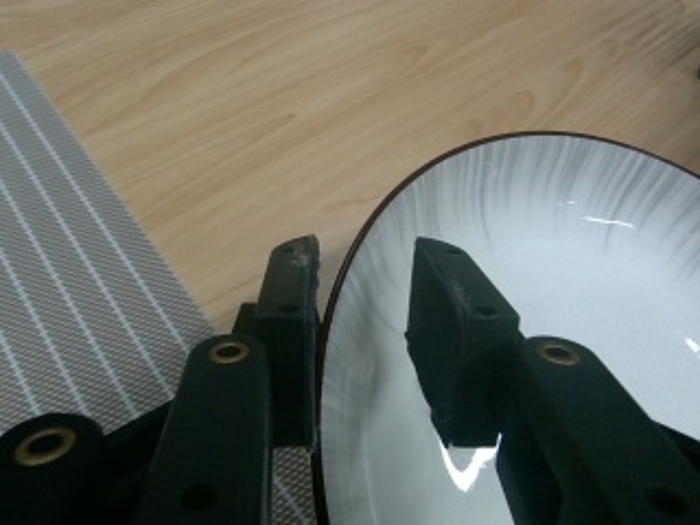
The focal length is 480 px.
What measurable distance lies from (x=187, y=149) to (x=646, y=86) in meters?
0.26

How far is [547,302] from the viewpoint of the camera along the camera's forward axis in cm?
17.0

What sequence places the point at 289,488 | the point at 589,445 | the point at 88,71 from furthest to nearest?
the point at 88,71 > the point at 289,488 > the point at 589,445

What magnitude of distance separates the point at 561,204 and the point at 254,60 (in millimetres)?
182

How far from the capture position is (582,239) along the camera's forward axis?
0.560ft

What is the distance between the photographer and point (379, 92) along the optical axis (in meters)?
0.26

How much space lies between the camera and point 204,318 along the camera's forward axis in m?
0.18

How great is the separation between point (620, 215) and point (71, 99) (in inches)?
9.91

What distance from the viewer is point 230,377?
0.06 meters

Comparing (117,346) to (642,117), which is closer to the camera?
(117,346)

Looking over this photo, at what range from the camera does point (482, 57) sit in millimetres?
280

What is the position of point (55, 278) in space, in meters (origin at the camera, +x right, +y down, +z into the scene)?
(-0.115, 0.006, 0.178)

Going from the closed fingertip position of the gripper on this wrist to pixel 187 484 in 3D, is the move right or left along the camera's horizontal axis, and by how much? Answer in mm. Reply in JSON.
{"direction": "left", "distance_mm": 19}

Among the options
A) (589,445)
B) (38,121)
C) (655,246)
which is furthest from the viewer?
(38,121)

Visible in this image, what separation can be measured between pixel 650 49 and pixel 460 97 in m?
0.14

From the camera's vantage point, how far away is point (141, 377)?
0.532ft

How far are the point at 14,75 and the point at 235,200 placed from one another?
14.7 cm

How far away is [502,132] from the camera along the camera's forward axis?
24.9 centimetres

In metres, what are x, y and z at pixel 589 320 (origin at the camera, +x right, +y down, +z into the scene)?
(0.084, 0.021, 0.172)

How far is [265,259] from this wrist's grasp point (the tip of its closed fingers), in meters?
0.09

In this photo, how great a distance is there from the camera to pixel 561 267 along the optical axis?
17.1 centimetres

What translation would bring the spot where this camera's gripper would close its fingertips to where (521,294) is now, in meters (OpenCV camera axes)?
(0.056, 0.003, 0.054)

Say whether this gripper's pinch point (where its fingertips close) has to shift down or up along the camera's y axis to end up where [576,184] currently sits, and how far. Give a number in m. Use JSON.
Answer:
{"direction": "up", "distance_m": 0.034}

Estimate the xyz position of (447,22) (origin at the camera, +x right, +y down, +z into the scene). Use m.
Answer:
(0.060, -0.148, 0.296)

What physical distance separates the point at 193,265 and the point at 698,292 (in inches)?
7.25

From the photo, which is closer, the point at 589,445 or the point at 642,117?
the point at 589,445

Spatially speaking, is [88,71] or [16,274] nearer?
[16,274]
